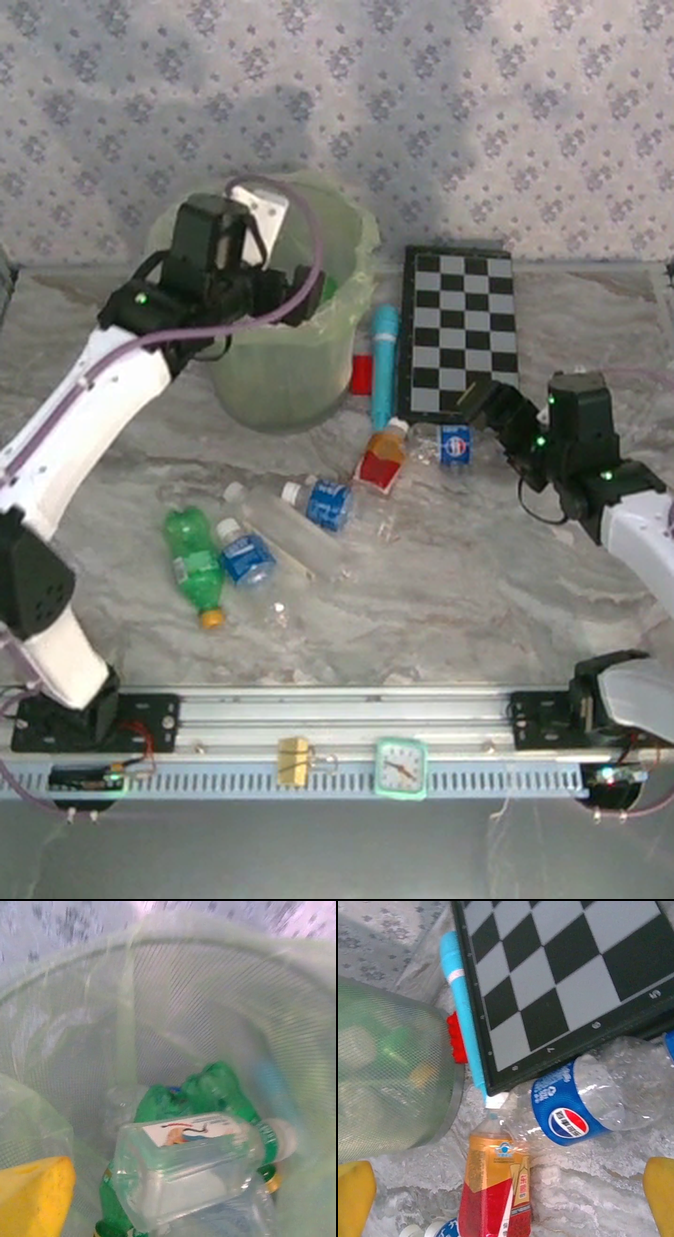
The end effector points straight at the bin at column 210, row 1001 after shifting 0.000 meters to the right and 0.017 meters up.
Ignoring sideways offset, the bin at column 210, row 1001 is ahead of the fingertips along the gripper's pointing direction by 0.173 meters.
